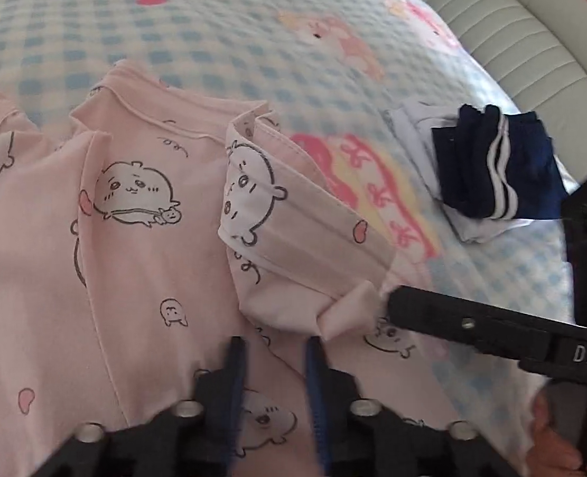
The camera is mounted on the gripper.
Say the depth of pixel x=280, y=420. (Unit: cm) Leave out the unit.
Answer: 11.2
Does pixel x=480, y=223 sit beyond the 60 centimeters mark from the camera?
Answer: No.
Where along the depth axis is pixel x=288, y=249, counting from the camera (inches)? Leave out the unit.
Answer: 4.9
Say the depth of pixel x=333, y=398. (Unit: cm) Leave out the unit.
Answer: 8.6
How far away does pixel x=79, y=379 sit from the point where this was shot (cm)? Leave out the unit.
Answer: 8.5
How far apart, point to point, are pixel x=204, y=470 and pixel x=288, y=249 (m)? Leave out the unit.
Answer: 0.083
